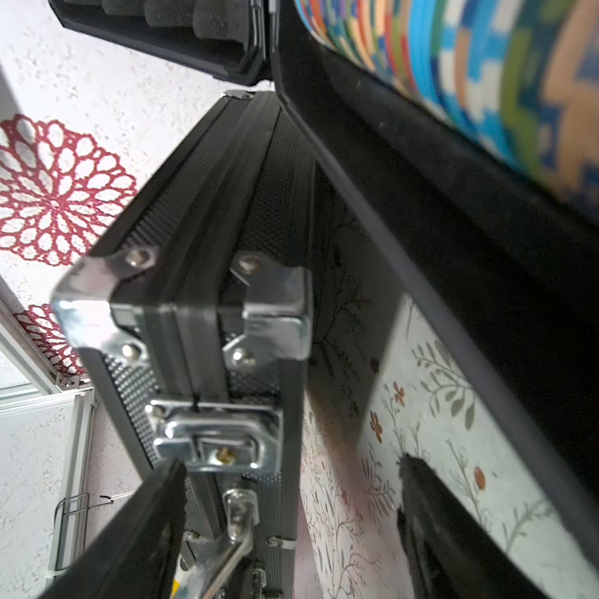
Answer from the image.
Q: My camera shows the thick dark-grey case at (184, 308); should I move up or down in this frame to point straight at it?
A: up
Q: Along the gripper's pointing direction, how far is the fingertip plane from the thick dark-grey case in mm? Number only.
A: 9
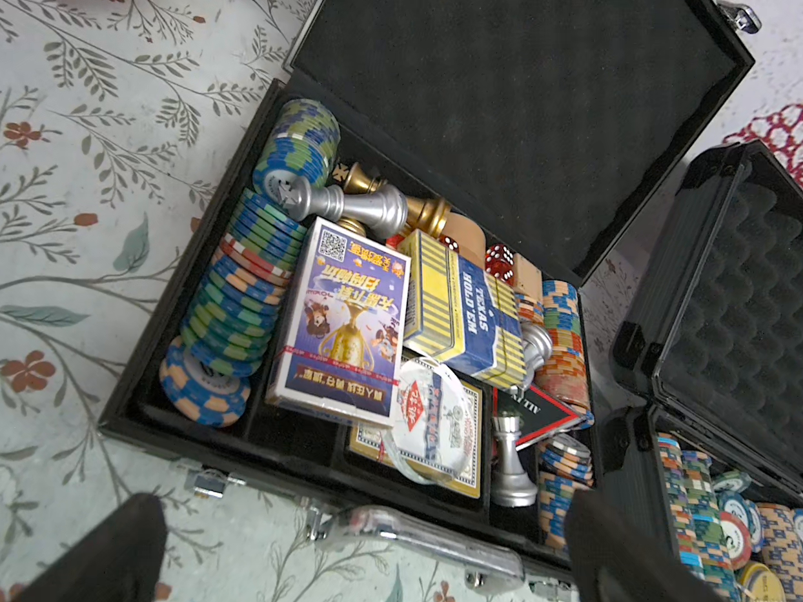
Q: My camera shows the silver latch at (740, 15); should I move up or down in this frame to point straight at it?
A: up
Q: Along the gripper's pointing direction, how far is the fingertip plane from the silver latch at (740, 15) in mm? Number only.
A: 304
